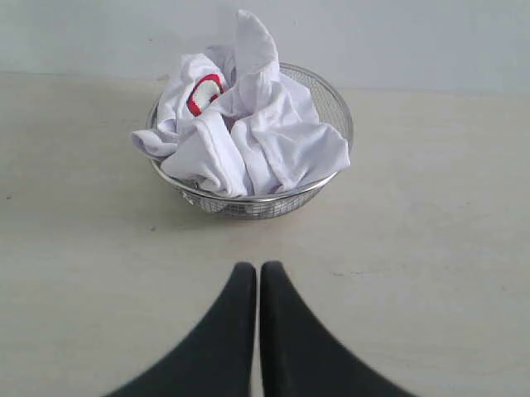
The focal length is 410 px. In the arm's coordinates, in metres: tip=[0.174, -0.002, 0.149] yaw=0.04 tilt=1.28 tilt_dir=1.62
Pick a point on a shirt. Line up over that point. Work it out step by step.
Shirt: at (265, 141)
Going straight down, the gripper lands: below the image
Error right in the image ~ 0.003 m
Error up in the image ~ 0.221 m
Image right, in the arm's axes = (cos(yaw), sin(yaw)) = (cos(0.04), sin(0.04)) = (0.999, 0.040)
Image up, in the arm's axes = (-sin(yaw), cos(yaw)) = (-0.040, 0.999)
Move = error right * image right + error up * image up = 0.003 * (0.999, 0.040) + 0.221 * (-0.040, 0.999) = (-0.006, 0.221) m
Target = tip + move = (0.174, -0.002) + (-0.006, 0.221) = (0.168, 0.219) m
Distance to move = sqrt((-0.006)**2 + 0.221**2) = 0.221 m
Already lined up (within 0.02 m)? 0.221 >= 0.02, so no
